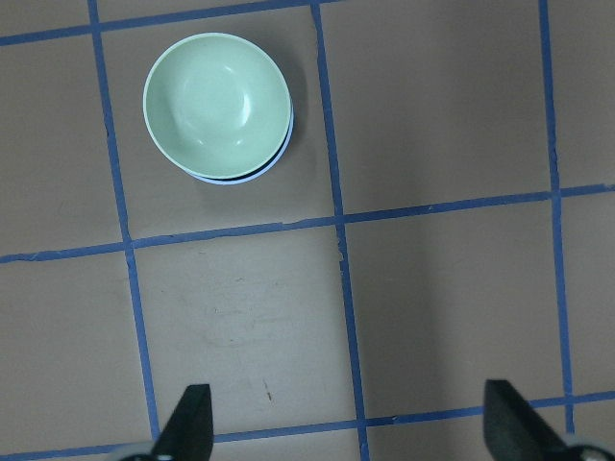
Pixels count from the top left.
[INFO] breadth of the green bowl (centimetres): 14
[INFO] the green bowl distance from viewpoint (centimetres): 48
